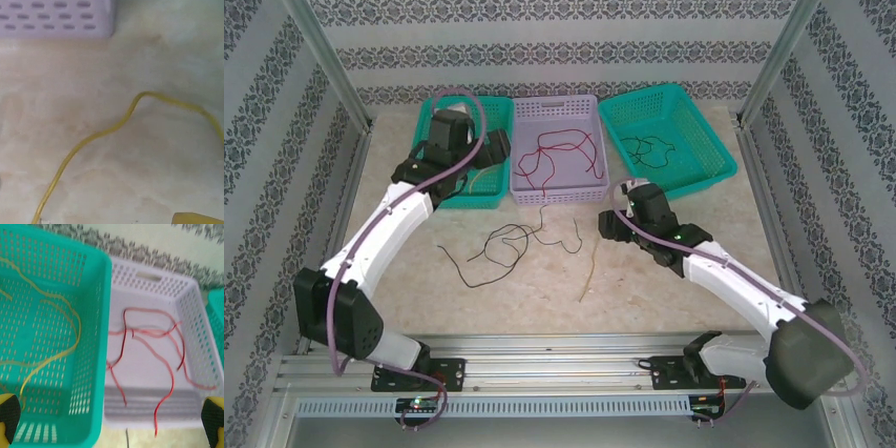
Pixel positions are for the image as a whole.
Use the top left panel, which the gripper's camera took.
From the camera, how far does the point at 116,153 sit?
235 millimetres

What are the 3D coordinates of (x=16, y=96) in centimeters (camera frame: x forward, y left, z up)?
(25.1, 7.2, 1.2)

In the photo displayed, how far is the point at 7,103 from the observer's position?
250 millimetres

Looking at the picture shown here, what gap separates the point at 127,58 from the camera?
25.6cm

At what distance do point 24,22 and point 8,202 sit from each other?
12.5 cm

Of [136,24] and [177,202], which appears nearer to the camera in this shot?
[177,202]

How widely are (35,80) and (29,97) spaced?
0.014m

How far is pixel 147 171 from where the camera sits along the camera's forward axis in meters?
0.231

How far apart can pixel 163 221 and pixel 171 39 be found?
12.7 cm

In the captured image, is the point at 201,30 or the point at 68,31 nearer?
the point at 68,31

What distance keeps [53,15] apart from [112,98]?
0.073 meters

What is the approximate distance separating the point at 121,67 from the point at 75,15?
59mm

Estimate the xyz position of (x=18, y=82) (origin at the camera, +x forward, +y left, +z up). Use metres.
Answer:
(0.255, 0.072, 0.023)

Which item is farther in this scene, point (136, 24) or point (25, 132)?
point (136, 24)

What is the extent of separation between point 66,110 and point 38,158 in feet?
0.131

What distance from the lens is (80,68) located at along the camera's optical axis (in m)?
0.255

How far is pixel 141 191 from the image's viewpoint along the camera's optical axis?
0.747ft

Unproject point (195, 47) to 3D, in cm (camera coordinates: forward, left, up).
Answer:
(25.5, -5.9, 4.6)

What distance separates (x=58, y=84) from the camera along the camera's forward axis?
0.253 meters

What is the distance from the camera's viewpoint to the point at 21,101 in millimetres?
250

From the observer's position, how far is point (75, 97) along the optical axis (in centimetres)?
24.9
